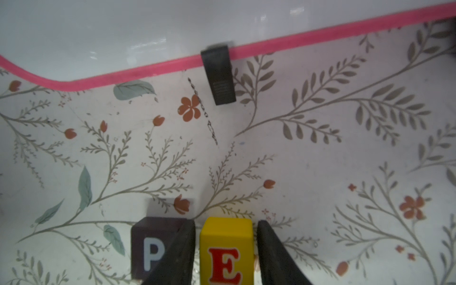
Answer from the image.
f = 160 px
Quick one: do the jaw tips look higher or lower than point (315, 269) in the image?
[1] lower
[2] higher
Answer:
[2] higher
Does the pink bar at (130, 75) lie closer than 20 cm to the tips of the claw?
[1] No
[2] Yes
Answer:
[2] Yes
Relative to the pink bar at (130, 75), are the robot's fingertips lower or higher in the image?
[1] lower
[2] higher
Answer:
[1] lower
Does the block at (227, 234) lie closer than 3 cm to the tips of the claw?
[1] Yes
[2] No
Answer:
[1] Yes
